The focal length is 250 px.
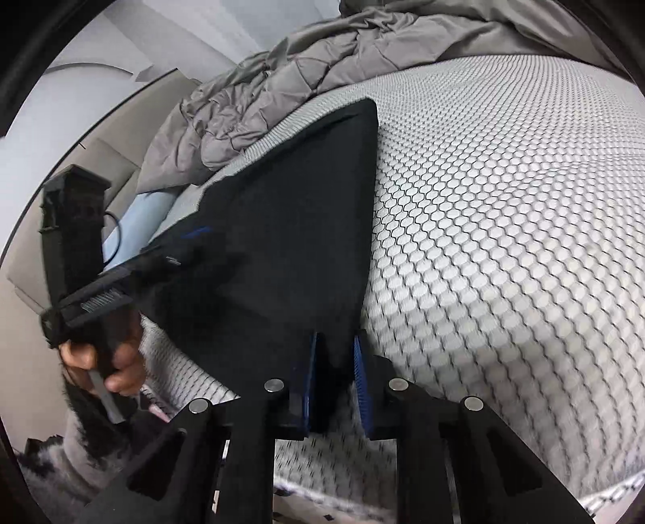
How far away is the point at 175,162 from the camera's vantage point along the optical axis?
837 mm

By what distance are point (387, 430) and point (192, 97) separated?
4.103 feet

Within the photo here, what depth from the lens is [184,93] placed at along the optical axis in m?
1.380

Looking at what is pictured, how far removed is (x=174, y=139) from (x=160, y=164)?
0.133m

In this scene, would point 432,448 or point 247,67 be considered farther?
point 247,67

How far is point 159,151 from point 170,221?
387mm

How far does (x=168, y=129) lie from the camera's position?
835 mm

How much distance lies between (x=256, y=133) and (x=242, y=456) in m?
0.812

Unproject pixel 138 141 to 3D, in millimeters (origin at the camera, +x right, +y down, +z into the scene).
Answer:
(-1301, -890, 1130)

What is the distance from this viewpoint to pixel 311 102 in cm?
59.5

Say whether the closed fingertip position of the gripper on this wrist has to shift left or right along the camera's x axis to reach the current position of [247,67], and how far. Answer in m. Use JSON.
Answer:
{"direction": "left", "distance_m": 0.340}

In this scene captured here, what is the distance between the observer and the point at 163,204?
0.904 meters

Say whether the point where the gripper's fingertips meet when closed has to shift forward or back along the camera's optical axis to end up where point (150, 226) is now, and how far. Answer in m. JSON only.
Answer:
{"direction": "forward", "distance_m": 0.730}

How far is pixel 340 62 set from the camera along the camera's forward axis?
510 mm

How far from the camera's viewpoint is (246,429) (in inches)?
2.43

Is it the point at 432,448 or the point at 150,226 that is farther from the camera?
the point at 150,226

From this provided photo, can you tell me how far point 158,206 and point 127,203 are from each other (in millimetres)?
540

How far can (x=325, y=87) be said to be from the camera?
57.2 cm

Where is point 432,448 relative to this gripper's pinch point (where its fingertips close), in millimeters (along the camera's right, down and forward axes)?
(27, 12, -77)

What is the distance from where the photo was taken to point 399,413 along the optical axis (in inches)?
2.83

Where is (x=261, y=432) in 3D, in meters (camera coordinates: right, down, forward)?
(-0.021, 0.047, 0.061)

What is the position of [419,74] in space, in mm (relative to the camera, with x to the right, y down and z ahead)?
(183, -415, 376)

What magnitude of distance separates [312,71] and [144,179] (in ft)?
2.862
